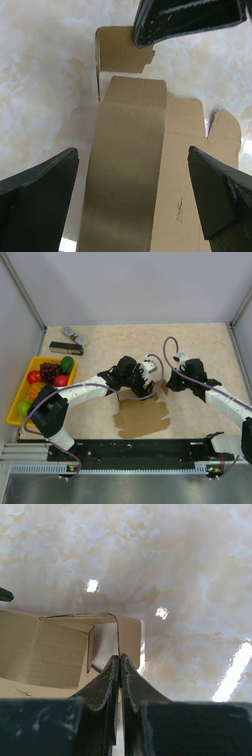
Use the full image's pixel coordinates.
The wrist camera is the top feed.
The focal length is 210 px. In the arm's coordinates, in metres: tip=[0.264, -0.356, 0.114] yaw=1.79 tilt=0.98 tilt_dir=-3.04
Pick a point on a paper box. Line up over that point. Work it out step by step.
Paper box: pixel (127, 205)
Where the gripper would land: (131, 152)
Gap right in the picture ~ -0.004 m
Gap up in the picture ~ -0.034 m
Picture right, in the arm's axes = (cos(yaw), sin(yaw)) = (cos(1.79), sin(1.79)) = (-0.217, 0.976)
Picture up, in the arm's axes = (-sin(yaw), cos(yaw)) = (-0.976, -0.217)
Move = gap right * picture right + gap up * picture up = -0.004 * (-0.217, 0.976) + (-0.034) * (-0.976, -0.217) = (0.034, 0.003) m
Target = tip + move = (0.264, -0.356) + (0.034, 0.003) = (0.298, -0.353) m
Distance to move = sqrt(0.034**2 + 0.003**2) = 0.034 m
Lined up to begin with (within 0.02 m)? 0.034 >= 0.02, so no
